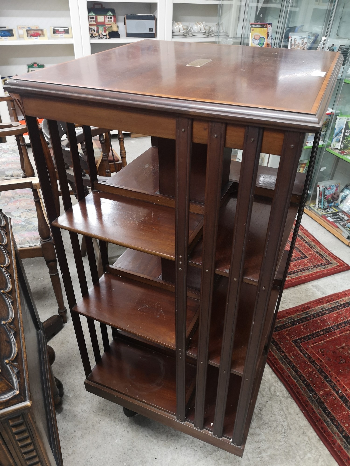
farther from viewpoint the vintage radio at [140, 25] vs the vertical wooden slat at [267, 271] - the vintage radio
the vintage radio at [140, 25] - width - 0.24 metres
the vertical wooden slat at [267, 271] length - 0.79 metres
